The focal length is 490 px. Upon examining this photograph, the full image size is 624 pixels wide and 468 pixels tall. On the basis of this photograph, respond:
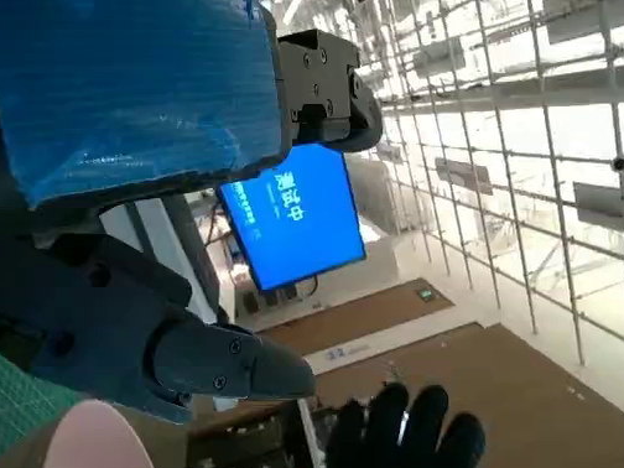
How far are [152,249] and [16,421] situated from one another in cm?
72.1

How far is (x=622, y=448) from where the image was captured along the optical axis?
93.35 inches

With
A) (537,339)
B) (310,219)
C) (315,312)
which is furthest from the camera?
(315,312)

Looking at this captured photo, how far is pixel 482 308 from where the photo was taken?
13.301ft

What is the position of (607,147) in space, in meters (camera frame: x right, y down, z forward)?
(1.749, -0.509, 2.954)

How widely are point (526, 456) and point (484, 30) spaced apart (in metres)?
2.879

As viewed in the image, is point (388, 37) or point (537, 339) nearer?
point (537, 339)

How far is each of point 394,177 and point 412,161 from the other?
389 millimetres

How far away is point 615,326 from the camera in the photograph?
10.509ft

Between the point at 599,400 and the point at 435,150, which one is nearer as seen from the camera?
the point at 599,400

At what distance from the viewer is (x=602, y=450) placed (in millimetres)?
2385

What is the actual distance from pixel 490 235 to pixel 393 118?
171.9cm

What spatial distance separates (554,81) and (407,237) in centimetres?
262.5

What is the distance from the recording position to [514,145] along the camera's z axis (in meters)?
3.765

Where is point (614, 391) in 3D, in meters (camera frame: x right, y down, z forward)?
(1.783, 0.932, 2.884)

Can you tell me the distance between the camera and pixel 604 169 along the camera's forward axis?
3.013 m

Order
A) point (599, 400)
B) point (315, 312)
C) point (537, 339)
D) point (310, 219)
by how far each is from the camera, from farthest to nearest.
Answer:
1. point (315, 312)
2. point (537, 339)
3. point (599, 400)
4. point (310, 219)

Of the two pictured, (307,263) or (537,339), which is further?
(537,339)

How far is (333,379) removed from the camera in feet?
11.486

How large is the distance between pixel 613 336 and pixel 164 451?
2.912 metres

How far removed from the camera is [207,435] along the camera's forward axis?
9.944 ft

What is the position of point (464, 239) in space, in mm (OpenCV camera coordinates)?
(1449, 56, 4679)

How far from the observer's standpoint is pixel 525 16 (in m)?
3.289
